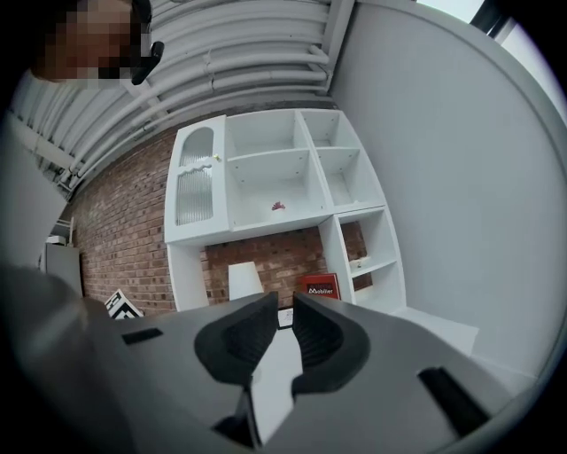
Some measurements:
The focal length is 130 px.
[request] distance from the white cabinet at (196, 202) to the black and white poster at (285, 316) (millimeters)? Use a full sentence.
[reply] The distance of the white cabinet at (196, 202) from the black and white poster at (285, 316) is about 690 millimeters.
